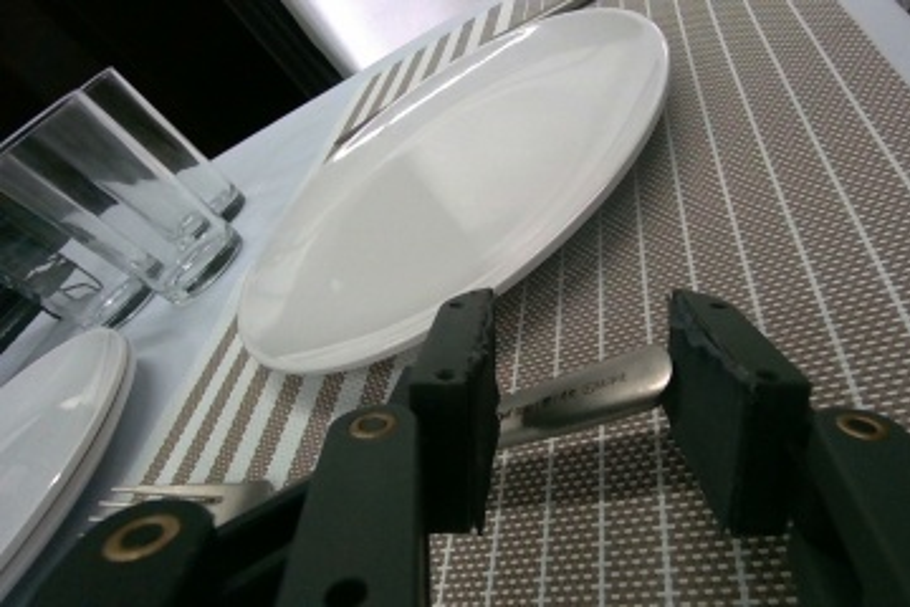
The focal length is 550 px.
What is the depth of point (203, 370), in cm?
25.2
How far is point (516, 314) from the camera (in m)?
0.165
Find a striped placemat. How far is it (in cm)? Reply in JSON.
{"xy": [810, 201], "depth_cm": 13.7}
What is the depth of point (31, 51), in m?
1.259
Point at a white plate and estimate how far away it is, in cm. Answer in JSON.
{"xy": [468, 178], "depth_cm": 23.4}
